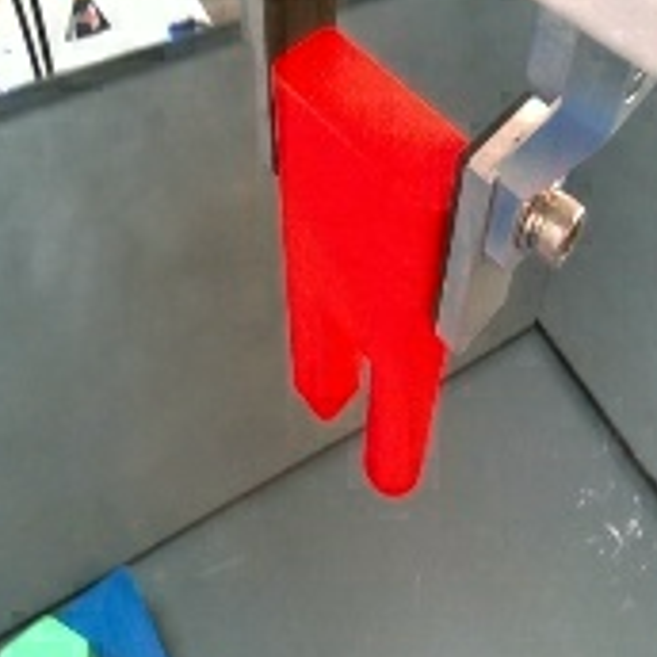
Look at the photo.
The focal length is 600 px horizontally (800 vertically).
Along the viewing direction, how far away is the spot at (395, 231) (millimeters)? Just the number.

131

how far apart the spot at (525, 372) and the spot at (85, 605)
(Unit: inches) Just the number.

12.9

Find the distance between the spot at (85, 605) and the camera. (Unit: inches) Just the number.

12.3

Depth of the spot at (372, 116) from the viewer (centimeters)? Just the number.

13.5

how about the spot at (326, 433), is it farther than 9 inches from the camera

Yes.

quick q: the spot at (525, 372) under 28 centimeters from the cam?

No.

